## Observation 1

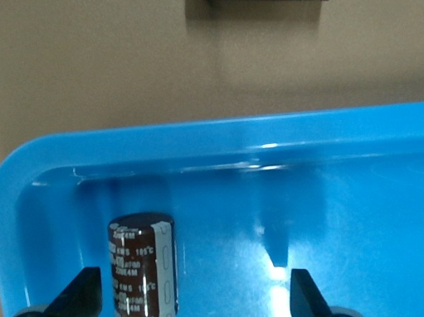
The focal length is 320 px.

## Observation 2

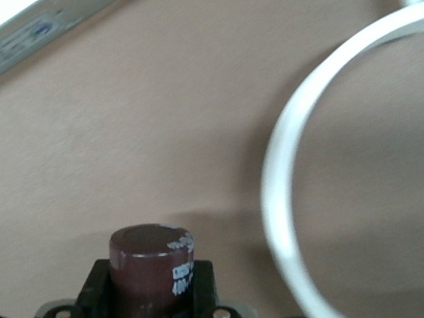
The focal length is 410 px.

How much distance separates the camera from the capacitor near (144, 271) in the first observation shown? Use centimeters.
13.3
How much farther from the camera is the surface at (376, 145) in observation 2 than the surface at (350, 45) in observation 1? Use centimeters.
4.8
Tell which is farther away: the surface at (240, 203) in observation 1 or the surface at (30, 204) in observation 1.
surface at (240, 203) in observation 1
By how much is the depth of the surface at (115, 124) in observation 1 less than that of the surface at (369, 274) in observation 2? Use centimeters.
4.2
